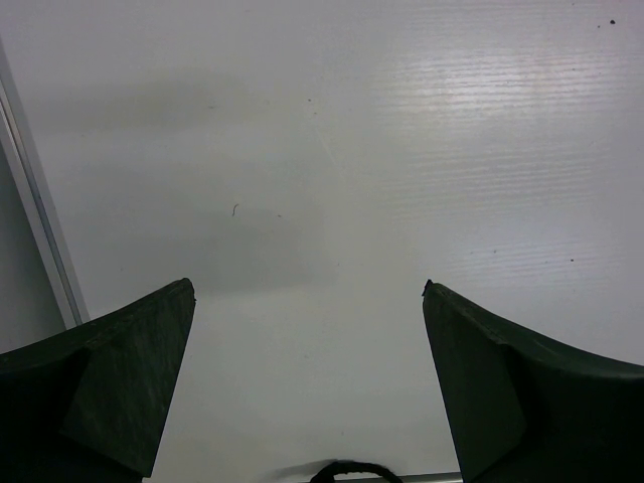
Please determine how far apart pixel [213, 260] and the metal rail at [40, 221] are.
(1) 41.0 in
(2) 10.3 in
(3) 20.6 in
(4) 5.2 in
4
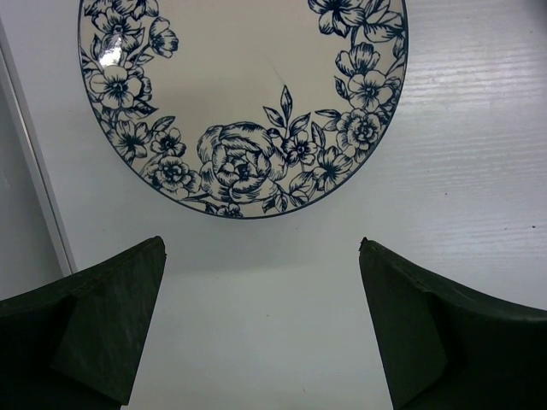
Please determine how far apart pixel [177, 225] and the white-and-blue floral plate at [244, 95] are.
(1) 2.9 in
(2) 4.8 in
2
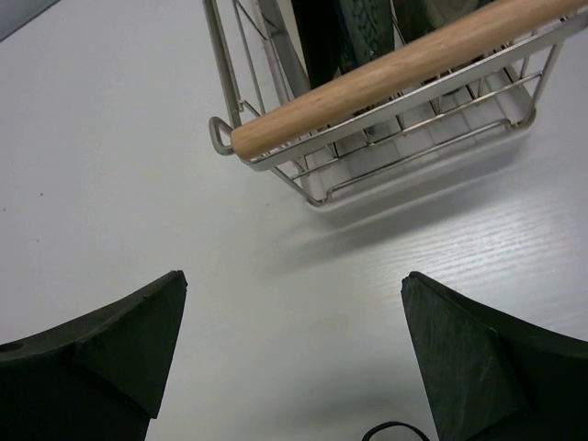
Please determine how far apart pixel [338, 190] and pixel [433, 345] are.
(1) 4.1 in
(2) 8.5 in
2
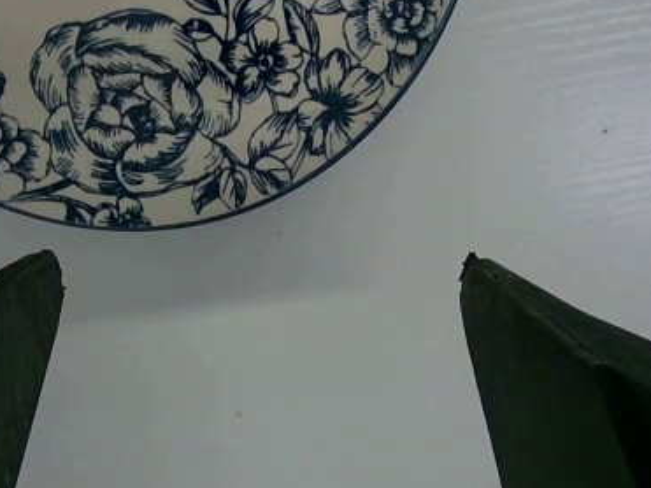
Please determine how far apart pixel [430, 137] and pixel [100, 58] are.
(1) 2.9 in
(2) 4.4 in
2
